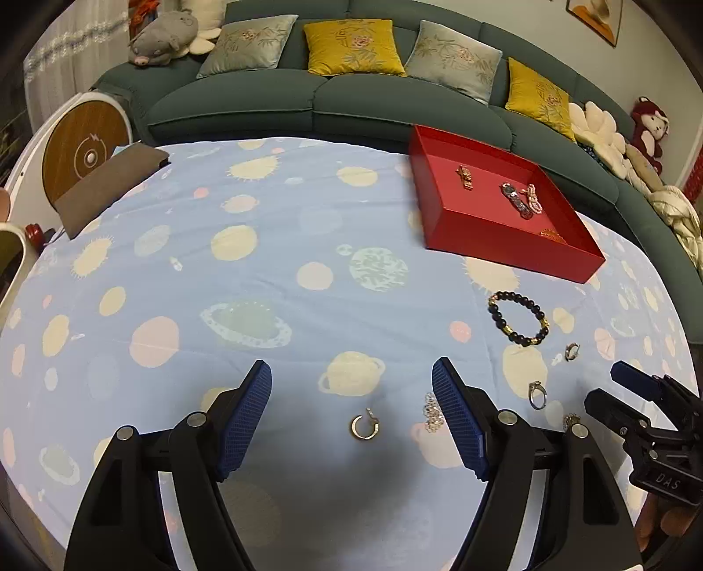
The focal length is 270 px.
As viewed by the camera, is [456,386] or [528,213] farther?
[528,213]

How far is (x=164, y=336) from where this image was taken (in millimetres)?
170

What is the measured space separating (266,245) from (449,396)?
0.201m

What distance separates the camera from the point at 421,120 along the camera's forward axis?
2.368 feet

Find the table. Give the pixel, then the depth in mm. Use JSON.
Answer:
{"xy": [264, 246], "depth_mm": 233}

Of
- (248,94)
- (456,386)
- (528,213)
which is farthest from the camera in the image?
(248,94)

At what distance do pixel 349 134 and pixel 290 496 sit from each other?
934 millimetres

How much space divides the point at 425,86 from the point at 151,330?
1134 mm

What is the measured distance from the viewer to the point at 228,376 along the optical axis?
0.163 metres

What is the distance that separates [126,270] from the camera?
0.199 m

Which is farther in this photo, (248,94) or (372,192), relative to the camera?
(248,94)

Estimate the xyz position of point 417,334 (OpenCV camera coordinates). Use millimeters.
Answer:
(48, 29, 199)

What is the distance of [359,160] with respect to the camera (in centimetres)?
34.6

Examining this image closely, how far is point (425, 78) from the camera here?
895mm

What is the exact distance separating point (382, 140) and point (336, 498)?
929 millimetres

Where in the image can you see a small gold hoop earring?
(365, 427)

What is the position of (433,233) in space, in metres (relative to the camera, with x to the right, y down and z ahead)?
(0.073, -0.056, 0.235)

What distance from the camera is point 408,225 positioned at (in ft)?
0.893

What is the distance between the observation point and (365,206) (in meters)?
0.283
